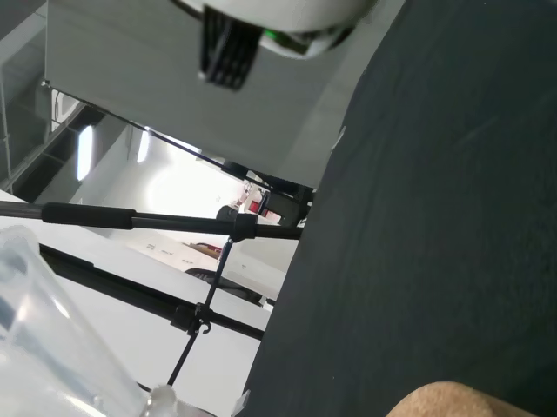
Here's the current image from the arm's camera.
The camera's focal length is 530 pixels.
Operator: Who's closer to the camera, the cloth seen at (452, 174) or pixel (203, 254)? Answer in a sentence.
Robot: Measured from the camera, the closer of the cloth seen at (452, 174) and pixel (203, 254) is the cloth seen at (452, 174).
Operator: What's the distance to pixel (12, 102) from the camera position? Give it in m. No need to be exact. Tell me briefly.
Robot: The z-distance from the camera to pixel (12, 102) is 5.1 m.
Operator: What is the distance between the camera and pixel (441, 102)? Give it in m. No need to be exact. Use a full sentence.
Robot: The distance from the camera to pixel (441, 102) comes out to 0.4 m.
